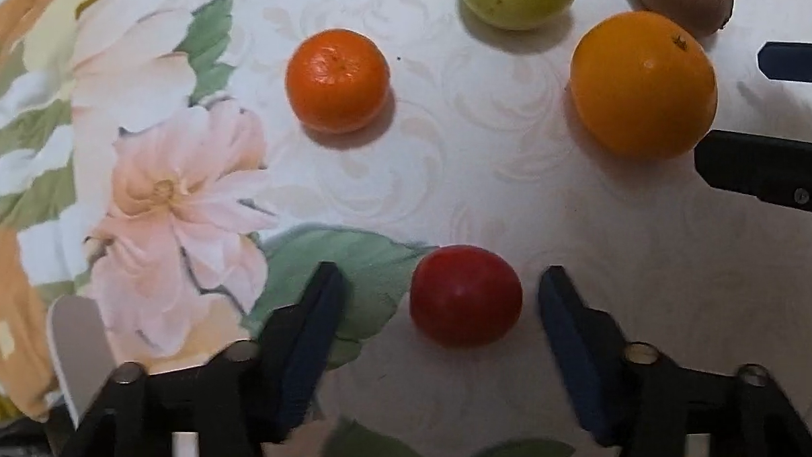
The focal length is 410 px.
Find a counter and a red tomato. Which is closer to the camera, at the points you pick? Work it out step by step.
Counter: pixel (513, 172), depth: about 15.0 cm
Red tomato: pixel (466, 297), depth: about 10.7 cm
Depths: 10.7 < 15.0
Closer to the camera: red tomato
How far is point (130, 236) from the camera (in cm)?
12.7
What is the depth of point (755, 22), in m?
0.205
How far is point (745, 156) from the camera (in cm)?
9.9
